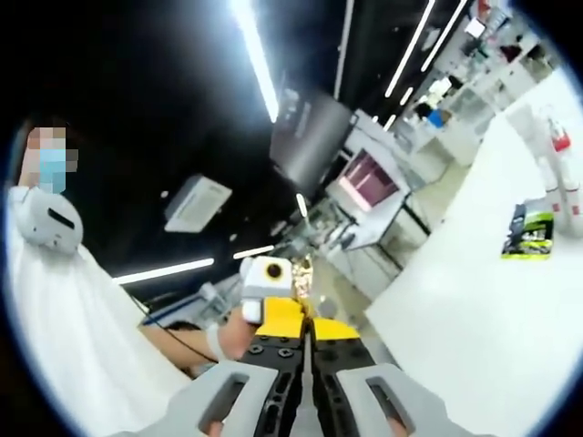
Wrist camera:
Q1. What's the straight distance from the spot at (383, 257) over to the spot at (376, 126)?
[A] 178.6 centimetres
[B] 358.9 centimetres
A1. [B] 358.9 centimetres

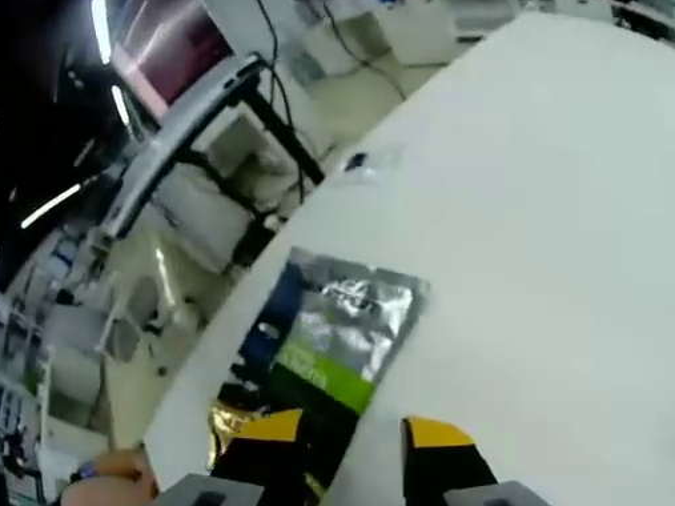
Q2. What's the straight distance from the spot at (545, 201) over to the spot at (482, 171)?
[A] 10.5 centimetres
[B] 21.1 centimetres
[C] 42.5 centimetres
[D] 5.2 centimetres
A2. [D] 5.2 centimetres

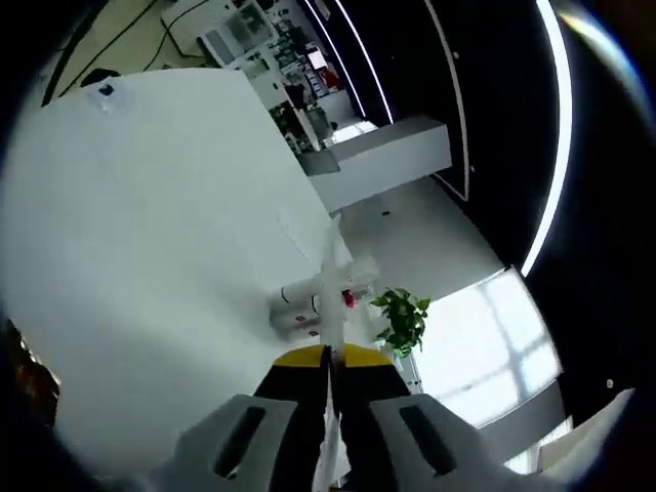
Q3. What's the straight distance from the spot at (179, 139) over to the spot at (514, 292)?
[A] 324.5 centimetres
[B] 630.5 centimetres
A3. [A] 324.5 centimetres

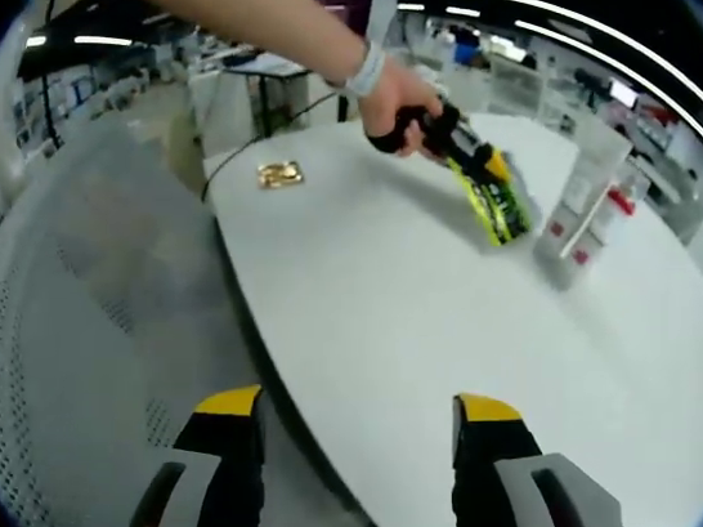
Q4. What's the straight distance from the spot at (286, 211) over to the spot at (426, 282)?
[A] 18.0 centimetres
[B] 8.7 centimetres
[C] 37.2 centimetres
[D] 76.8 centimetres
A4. [A] 18.0 centimetres

